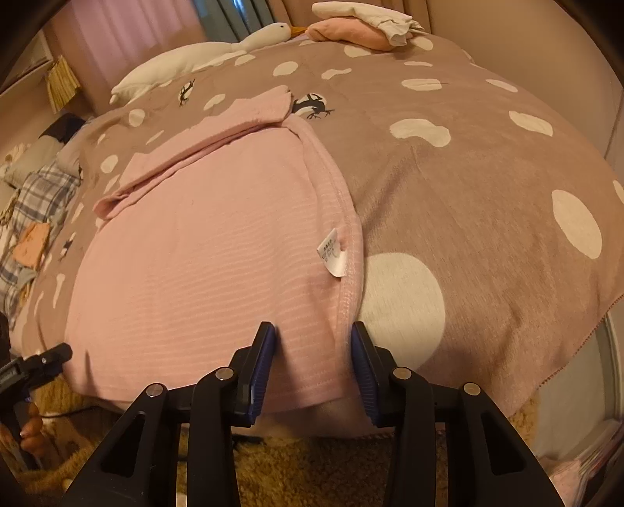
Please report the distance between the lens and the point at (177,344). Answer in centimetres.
13.8 cm
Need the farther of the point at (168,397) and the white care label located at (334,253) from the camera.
the white care label located at (334,253)
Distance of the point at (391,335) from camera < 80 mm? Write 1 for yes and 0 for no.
0
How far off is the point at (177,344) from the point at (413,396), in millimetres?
144 mm
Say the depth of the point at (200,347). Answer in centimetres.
13.4 cm
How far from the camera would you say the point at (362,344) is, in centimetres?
9.4 cm
